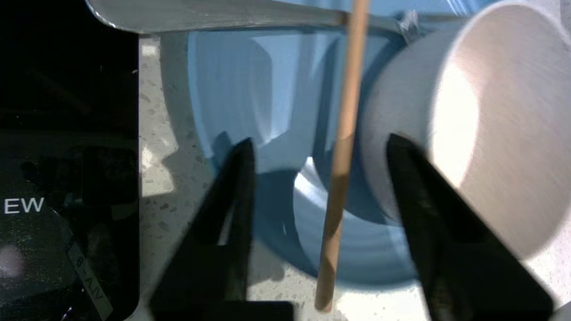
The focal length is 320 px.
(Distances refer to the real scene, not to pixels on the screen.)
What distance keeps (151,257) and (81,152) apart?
1.84 inches

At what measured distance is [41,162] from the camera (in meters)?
0.106

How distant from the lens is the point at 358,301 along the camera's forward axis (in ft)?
0.568

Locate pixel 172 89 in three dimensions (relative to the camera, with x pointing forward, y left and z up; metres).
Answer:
(0.132, 0.047, 0.030)

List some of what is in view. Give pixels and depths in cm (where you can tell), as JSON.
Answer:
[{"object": "speckled desk", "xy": [155, 134], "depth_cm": 12.7}, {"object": "light-blue plate", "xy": [247, 85]}, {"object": "white bowl", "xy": [500, 119]}, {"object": "silver utensil", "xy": [209, 9]}]

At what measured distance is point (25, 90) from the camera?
106 millimetres

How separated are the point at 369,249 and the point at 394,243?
0.064 feet

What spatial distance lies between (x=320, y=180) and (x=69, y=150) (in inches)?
4.07

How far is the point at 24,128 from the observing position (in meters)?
0.104

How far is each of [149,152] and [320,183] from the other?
0.078 metres

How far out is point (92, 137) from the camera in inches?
4.50

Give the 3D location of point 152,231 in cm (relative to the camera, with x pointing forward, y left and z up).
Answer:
(12.4, 5.3, -2.8)

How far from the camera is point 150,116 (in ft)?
0.415

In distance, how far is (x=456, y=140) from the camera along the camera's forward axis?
199mm

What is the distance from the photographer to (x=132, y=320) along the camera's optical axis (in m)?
0.114
